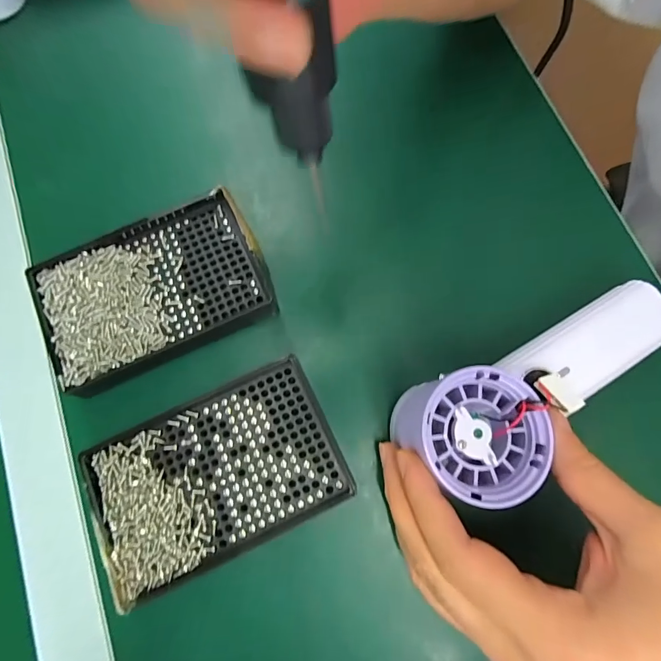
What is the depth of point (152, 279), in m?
0.24
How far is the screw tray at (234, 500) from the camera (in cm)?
22.1
